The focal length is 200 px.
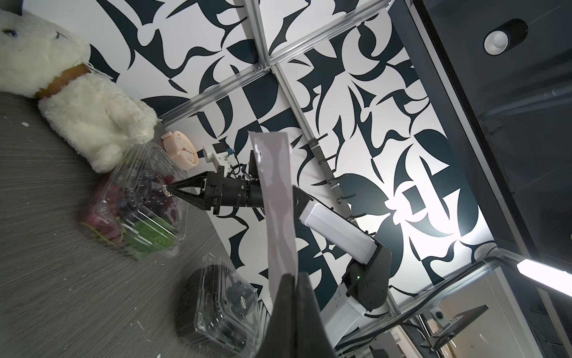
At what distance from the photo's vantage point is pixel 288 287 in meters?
0.077

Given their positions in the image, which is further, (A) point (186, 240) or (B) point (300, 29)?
(B) point (300, 29)

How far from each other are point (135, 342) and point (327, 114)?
0.758 metres

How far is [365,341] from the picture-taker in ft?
2.538

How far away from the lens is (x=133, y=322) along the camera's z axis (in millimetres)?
311

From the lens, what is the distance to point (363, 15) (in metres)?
0.763

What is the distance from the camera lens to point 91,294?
276 millimetres

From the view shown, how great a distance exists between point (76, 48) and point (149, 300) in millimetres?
408

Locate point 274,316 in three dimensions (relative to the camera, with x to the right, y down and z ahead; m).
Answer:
(-0.006, 0.045, 0.067)

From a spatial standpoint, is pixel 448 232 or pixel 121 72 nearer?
pixel 121 72

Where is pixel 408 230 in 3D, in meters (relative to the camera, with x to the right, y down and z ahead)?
(0.456, 0.210, 0.780)

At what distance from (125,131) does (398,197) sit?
2.768ft

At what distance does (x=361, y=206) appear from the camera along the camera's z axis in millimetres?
777

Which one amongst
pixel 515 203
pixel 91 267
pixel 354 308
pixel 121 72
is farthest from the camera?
pixel 515 203

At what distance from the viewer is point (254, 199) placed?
1.375 feet

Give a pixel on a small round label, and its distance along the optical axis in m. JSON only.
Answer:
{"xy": [165, 189], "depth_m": 0.400}

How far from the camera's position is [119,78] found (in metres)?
0.498

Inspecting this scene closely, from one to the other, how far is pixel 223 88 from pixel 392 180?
729mm
